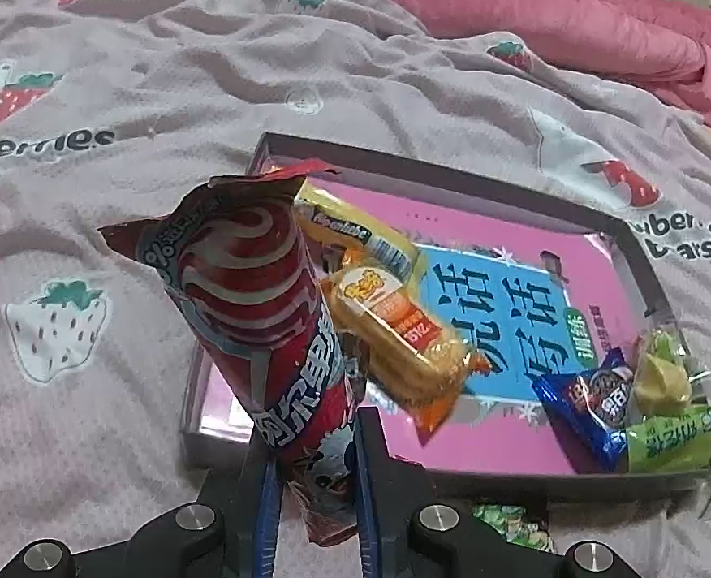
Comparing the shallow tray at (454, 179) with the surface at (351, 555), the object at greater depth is the shallow tray at (454, 179).
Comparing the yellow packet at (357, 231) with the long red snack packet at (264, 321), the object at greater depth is the yellow packet.
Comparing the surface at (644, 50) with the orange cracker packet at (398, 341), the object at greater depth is the surface at (644, 50).
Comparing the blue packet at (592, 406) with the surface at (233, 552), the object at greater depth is the blue packet at (592, 406).
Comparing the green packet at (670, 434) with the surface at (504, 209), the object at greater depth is the surface at (504, 209).
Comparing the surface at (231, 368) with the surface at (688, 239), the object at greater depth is the surface at (688, 239).
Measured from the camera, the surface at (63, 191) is 27.0 cm away.
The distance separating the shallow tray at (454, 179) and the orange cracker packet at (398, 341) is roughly 16.8 cm.
